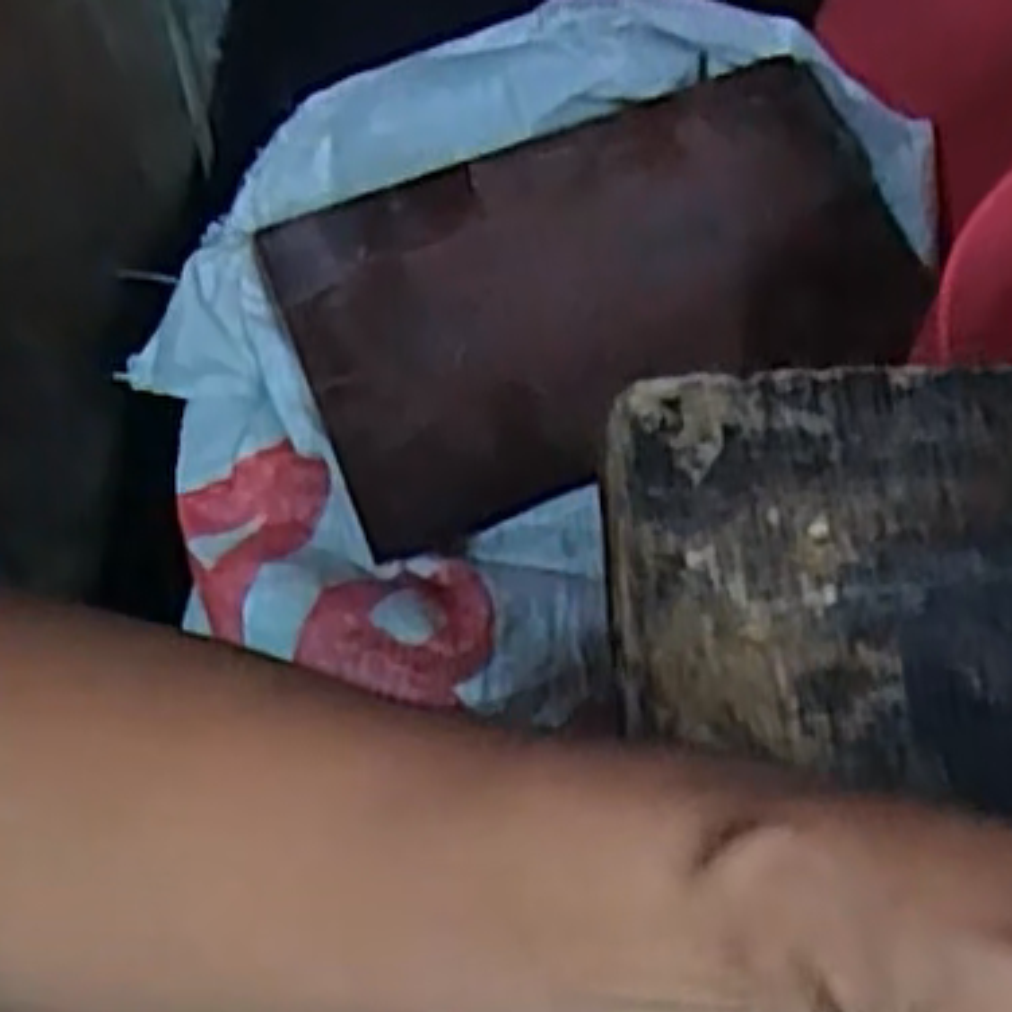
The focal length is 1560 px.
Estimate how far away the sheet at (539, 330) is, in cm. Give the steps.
Opposite edges: (315, 403), (874, 176)
Real size ≈ 28.1 cm
Size in pixels = √((874 − 315)² + (403 − 176)²) = 603 px
Distance from the camera = focal length × real size / size in pixels = 1560 × 28.1 / 603 = 72.7 cm
